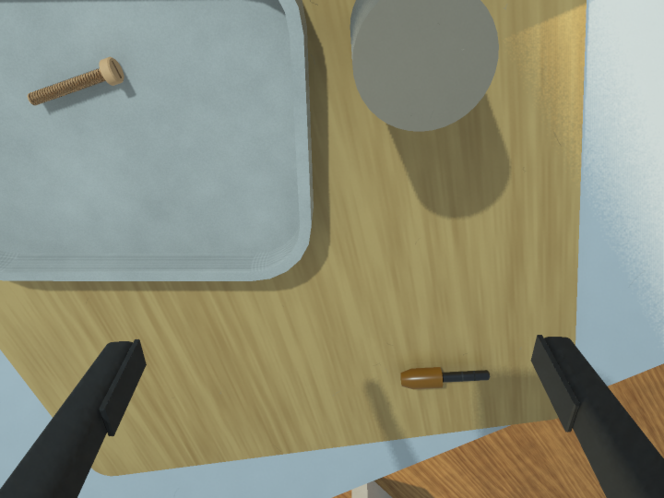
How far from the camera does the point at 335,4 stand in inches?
8.48

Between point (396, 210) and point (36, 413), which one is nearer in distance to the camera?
point (396, 210)

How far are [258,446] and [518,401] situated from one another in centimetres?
18.8

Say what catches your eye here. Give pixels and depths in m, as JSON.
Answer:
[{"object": "cylinder", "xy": [422, 59], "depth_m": 0.157}, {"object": "bolt", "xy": [80, 82], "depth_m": 0.224}, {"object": "plug", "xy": [437, 377], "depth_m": 0.316}, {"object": "tray", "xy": [155, 141], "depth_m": 0.246}]

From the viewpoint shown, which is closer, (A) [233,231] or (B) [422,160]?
(B) [422,160]

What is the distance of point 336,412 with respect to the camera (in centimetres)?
35.1

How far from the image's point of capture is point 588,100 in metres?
0.236

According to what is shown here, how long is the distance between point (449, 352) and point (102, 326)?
0.713 ft

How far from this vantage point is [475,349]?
1.043ft

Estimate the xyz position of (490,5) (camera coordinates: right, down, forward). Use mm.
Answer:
(67, -103, 214)

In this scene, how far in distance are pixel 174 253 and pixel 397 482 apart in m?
1.587

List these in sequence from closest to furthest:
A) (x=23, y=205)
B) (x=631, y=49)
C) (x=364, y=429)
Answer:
(x=631, y=49), (x=23, y=205), (x=364, y=429)

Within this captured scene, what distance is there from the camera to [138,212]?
267 mm

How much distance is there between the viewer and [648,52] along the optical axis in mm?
224

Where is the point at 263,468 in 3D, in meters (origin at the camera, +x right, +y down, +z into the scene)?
(-0.053, 0.169, 0.389)

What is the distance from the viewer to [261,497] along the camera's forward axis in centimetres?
40.8

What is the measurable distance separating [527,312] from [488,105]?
0.130m

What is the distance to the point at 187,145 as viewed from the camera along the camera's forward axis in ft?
0.810
